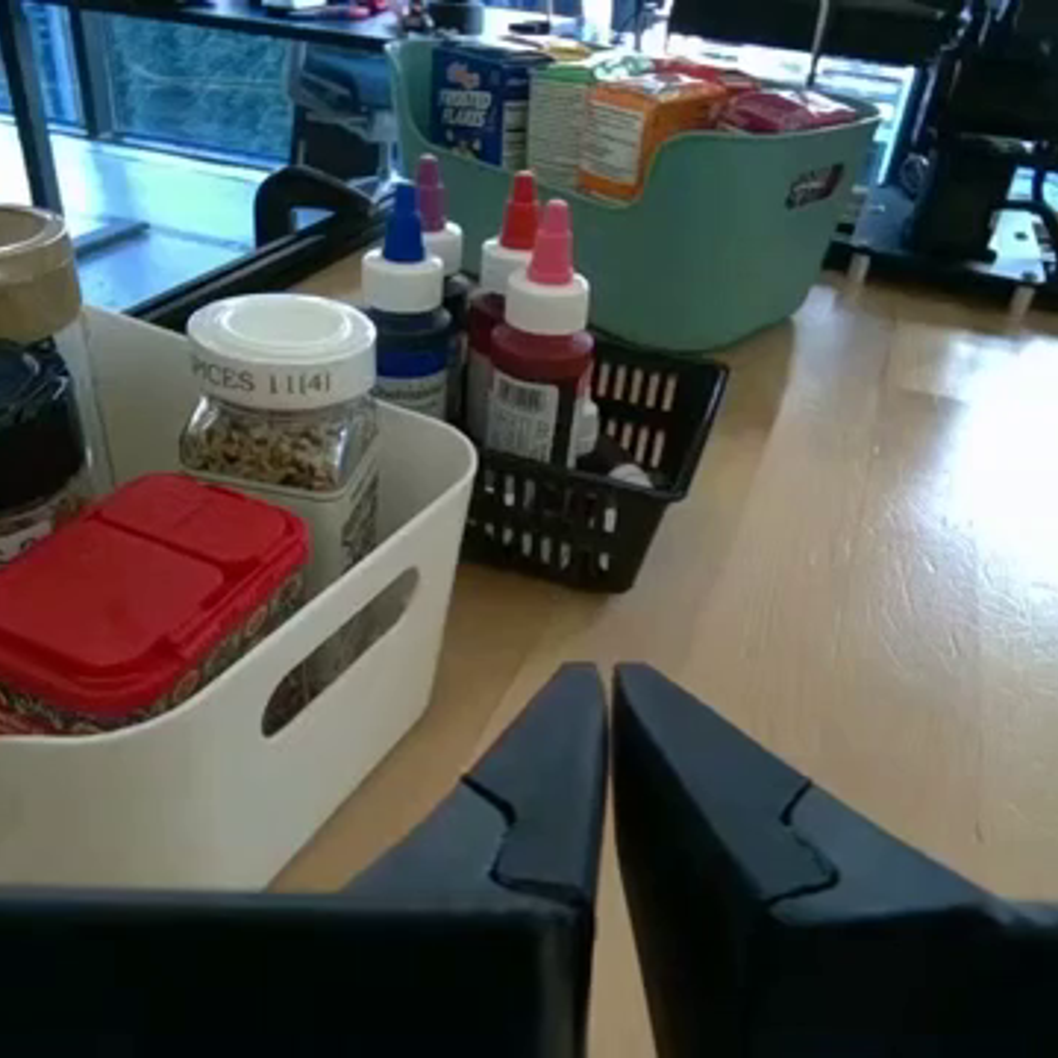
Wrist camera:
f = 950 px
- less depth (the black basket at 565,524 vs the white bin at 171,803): the white bin
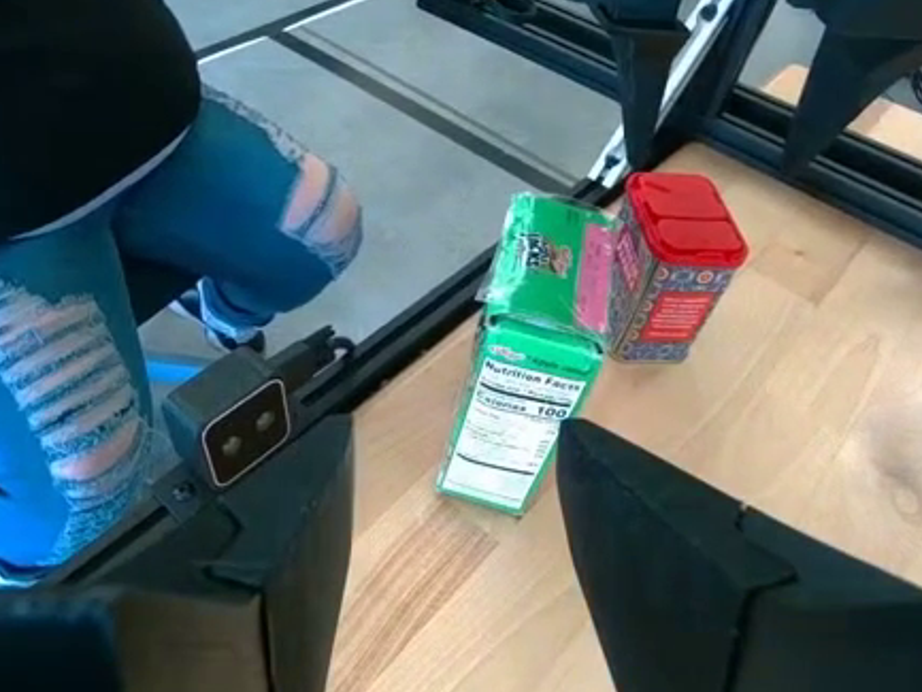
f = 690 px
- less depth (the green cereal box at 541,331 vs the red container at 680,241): the green cereal box
